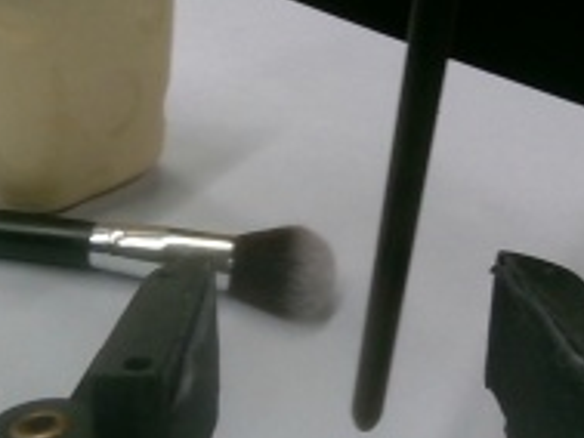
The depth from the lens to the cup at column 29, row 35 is 9 inches.
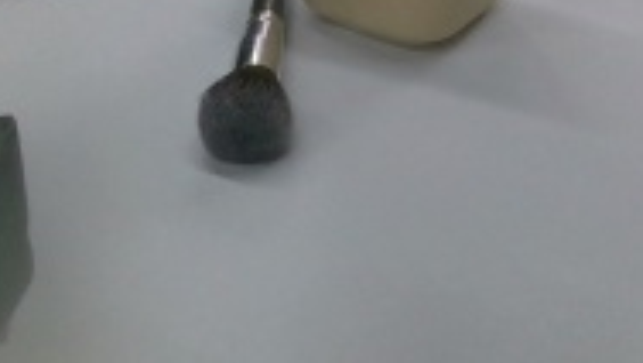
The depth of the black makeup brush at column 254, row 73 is 10 inches.
